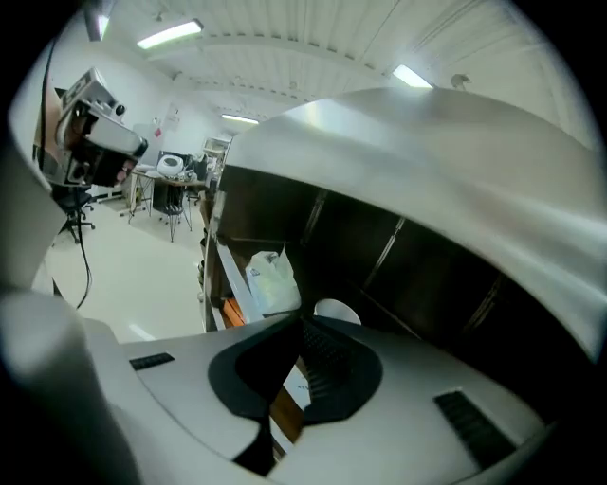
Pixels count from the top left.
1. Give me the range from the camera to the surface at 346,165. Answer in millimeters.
88 mm
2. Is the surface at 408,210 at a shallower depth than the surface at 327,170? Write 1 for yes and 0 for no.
1
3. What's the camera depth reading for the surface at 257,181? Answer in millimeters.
441 mm
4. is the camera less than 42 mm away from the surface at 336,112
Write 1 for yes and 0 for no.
0
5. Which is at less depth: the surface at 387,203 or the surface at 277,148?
the surface at 387,203
